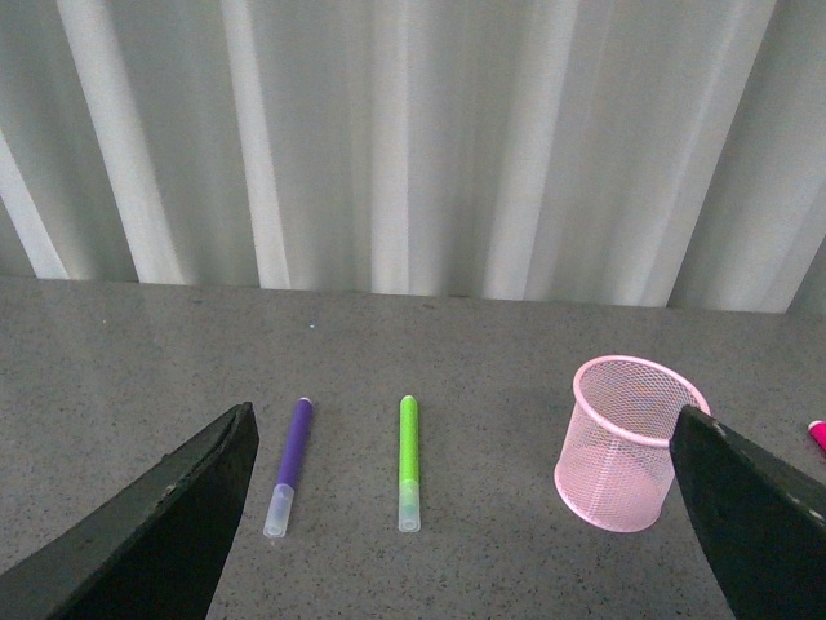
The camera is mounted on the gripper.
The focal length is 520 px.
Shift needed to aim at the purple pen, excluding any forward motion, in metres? left by 0.104 m, down by 0.231 m
